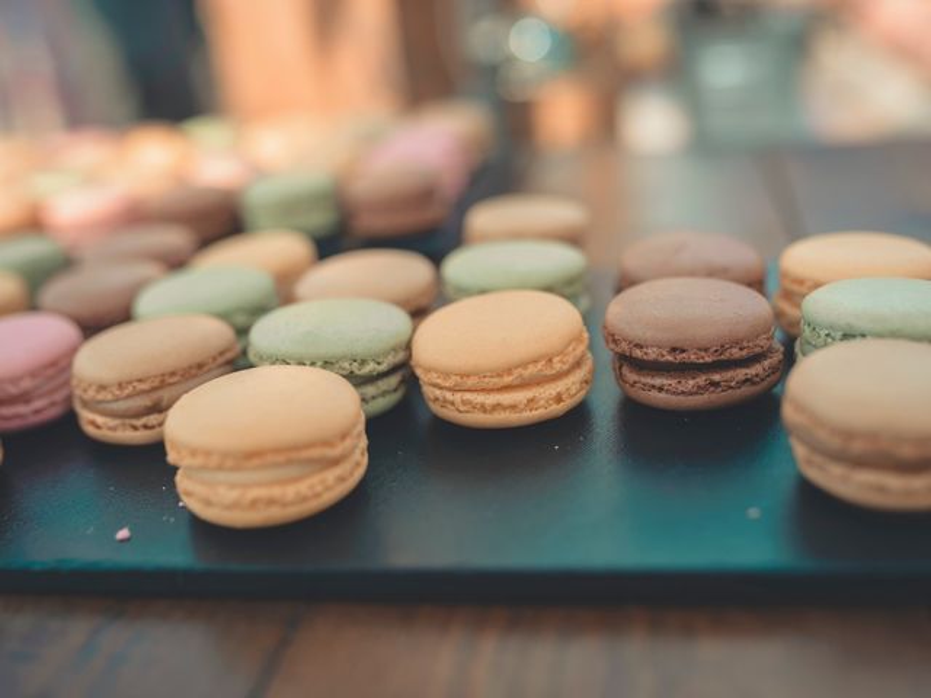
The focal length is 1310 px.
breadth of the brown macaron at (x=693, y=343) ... 45 millimetres.
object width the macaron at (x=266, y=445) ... 46 millimetres.
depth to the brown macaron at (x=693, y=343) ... 325 millimetres.
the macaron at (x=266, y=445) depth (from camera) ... 302 millimetres.
